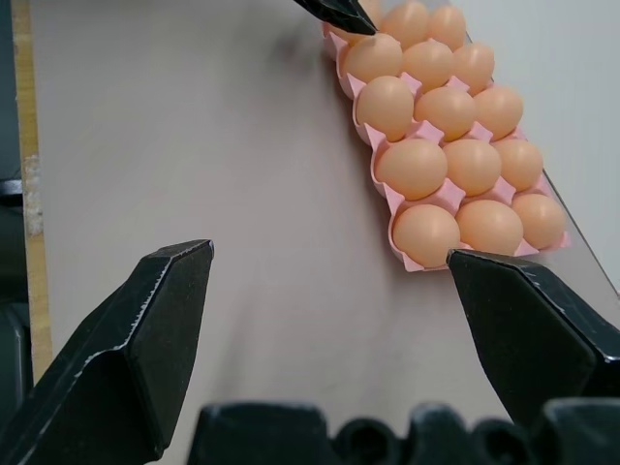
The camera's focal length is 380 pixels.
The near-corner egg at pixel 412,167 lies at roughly twenty-four centimetres from the camera.
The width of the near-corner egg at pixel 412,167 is four centimetres.
